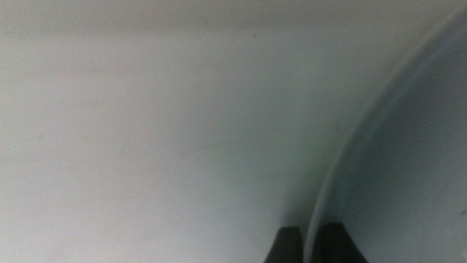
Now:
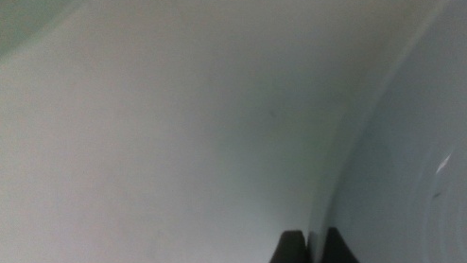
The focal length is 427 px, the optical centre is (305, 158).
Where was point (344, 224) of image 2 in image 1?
moved
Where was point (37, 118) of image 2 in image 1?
out of view
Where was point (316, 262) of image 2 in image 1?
on the gripper
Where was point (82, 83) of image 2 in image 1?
out of view
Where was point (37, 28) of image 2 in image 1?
out of view
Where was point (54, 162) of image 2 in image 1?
out of view
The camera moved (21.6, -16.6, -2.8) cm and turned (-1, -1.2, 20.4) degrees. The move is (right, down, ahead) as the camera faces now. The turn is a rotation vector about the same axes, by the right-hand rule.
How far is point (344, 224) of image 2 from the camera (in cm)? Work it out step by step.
Same point in image 1: it moved, so can't triangulate
Depth by eye ≈ 12.8 cm
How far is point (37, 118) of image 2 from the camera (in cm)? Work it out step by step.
Same point in image 1: out of view, so can't triangulate
Depth by eye ≈ 11.8 cm
